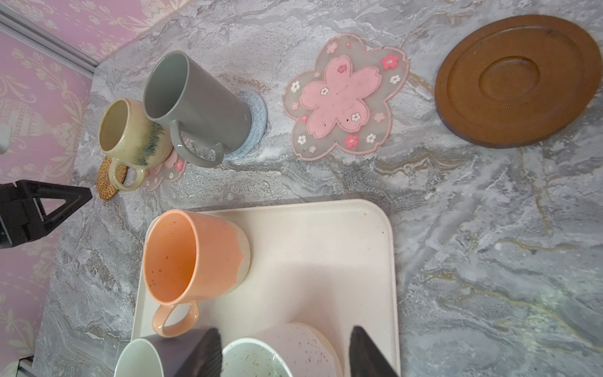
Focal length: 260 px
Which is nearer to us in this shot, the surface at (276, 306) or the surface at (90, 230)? Weighing the surface at (276, 306) against the surface at (90, 230) for camera distance, the nearer is the surface at (276, 306).
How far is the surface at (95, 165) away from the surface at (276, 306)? From the surface at (95, 165) to the surface at (276, 306) it is 0.561 metres.
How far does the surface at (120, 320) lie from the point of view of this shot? The surface at (120, 320) is at a depth of 0.425 metres.
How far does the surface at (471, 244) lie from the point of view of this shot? The z-distance from the camera to the surface at (471, 244) is 0.234 metres.
